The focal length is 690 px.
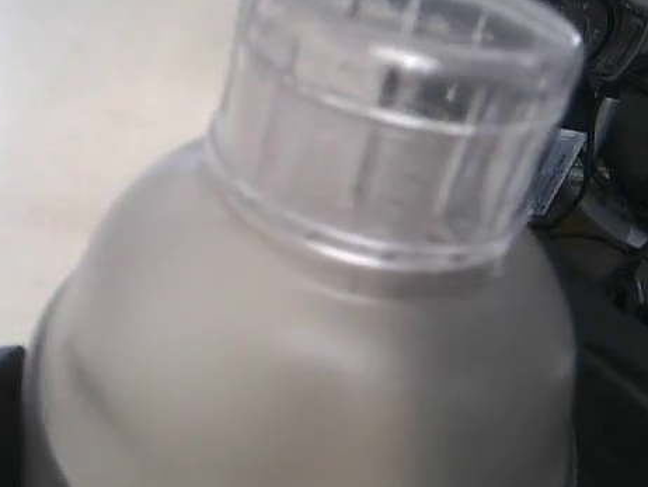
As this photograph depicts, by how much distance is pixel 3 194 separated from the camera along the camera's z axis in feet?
1.28

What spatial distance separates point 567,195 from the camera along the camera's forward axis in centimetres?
44.9

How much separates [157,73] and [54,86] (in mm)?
90

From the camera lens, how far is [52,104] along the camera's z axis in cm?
48.6

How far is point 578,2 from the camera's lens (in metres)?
0.34

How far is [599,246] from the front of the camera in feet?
1.64

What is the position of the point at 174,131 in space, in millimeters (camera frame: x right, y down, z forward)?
(-109, -82, 494)

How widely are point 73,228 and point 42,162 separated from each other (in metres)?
0.07

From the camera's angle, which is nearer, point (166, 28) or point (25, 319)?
point (25, 319)

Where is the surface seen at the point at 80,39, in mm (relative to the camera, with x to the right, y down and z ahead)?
(-212, -177, 587)

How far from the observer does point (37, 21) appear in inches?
23.48

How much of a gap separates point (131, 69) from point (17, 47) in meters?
0.09

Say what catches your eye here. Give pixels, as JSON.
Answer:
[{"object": "shaker bottle", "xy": [307, 371]}]

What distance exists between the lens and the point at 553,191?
0.44 metres

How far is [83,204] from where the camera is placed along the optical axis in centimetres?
40.0
